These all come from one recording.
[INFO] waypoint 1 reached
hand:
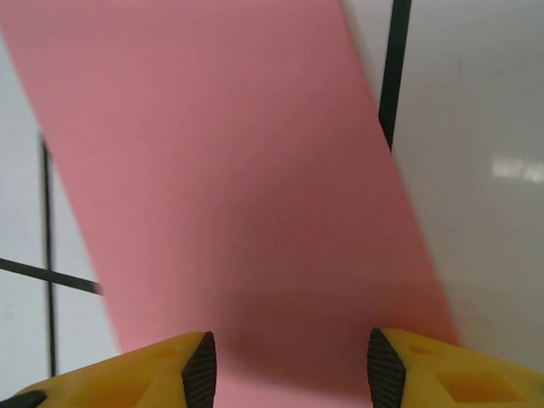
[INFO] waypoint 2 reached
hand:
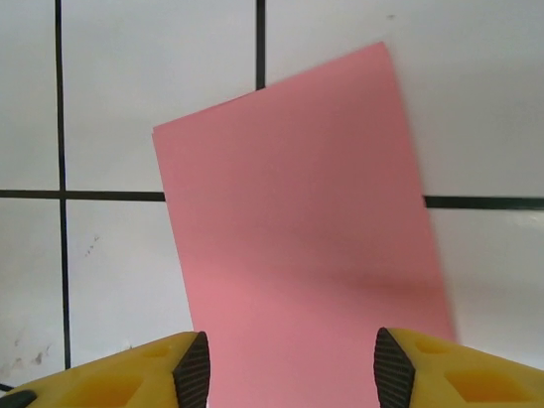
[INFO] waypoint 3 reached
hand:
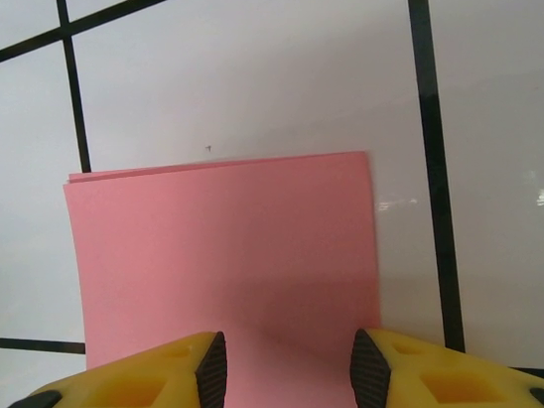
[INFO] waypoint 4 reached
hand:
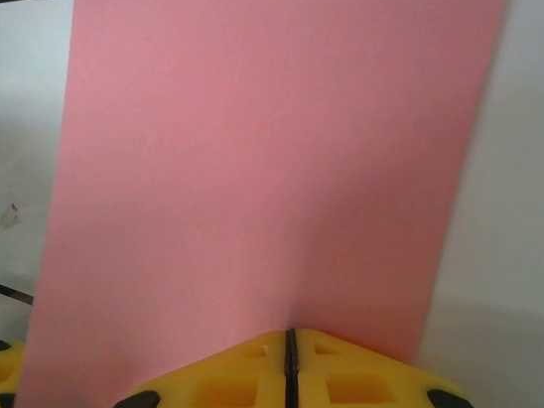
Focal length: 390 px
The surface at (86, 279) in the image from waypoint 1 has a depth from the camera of 4.9 inches.
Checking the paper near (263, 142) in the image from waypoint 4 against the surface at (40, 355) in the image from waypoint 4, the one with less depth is the paper near (263, 142) in the image from waypoint 4.
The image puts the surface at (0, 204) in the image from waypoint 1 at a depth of 5.2 inches.
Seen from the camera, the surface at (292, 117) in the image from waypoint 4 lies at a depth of 3.3 inches.
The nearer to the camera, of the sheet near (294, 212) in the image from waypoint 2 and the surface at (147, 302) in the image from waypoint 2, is the sheet near (294, 212) in the image from waypoint 2.
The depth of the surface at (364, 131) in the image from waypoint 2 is 4.9 inches.
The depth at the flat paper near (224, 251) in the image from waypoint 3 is 4.1 inches.
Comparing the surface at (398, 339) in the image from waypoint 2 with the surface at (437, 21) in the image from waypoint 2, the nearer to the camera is the surface at (398, 339) in the image from waypoint 2.
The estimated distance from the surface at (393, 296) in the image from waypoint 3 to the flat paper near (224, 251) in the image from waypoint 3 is 1.7 inches.
